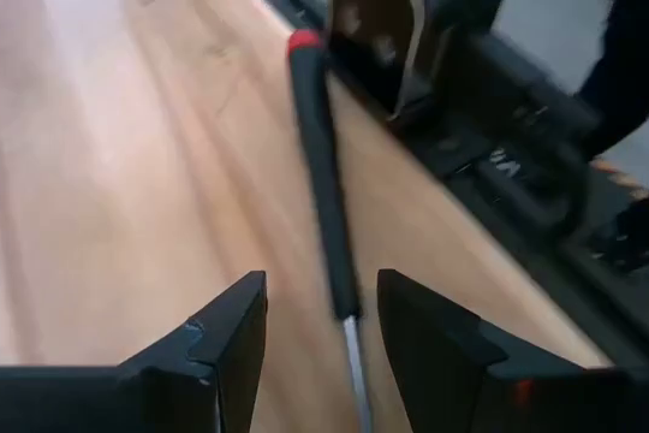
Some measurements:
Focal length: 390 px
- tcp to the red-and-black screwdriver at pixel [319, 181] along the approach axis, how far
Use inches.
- 0.9 inches
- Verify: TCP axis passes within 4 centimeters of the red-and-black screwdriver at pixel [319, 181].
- Yep
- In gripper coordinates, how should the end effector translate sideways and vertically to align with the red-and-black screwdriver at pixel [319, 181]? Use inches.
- Left: 0.1 inches, up: 1.0 inches
